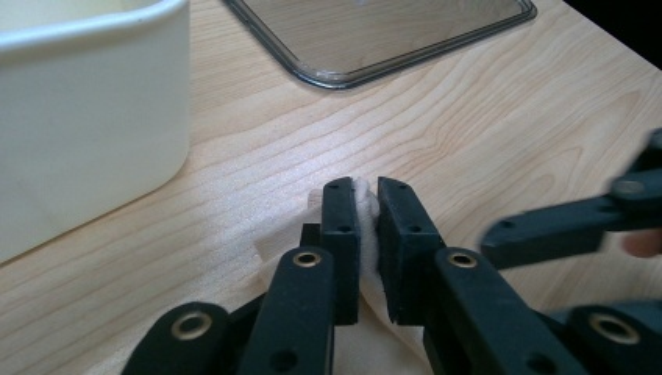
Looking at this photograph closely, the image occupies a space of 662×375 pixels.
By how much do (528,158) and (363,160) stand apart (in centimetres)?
11.4

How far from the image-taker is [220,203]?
139mm

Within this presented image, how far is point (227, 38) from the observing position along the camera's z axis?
7.63 inches

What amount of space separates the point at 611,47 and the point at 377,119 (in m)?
0.331

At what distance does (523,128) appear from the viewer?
0.228m

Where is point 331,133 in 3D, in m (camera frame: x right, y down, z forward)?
(0.000, -0.028, 0.177)

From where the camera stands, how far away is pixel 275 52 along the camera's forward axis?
197 mm

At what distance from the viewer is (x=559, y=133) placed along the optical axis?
0.237m

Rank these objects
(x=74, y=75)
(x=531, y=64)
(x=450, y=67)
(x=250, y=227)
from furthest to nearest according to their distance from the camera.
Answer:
(x=531, y=64) → (x=450, y=67) → (x=250, y=227) → (x=74, y=75)

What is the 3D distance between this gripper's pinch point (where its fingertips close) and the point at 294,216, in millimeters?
41

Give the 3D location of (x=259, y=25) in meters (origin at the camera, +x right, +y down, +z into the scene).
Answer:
(-0.043, -0.099, 0.205)

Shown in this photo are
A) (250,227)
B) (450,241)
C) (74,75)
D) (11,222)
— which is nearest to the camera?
(74,75)

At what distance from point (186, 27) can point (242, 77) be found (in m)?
0.094

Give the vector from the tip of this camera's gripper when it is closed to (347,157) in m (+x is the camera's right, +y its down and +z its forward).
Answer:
(-0.001, -0.023, 0.058)

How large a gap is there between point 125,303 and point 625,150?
32.4 cm

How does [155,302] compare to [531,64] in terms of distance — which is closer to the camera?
[155,302]

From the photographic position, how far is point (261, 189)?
5.82 inches

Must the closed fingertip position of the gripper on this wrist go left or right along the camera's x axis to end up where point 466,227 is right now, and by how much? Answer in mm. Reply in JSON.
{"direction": "right", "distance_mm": 57}

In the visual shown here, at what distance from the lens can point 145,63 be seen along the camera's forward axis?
0.084m

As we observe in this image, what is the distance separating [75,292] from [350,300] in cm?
9.3

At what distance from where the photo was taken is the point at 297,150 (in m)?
0.165

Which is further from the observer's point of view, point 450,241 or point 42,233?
point 450,241

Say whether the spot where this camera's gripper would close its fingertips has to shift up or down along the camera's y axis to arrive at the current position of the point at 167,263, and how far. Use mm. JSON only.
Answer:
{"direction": "down", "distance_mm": 20}

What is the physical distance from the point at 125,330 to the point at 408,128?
0.162 meters

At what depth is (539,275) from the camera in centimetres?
16.5

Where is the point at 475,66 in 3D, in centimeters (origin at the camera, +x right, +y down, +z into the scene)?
(10.8, -9.1, 25.4)
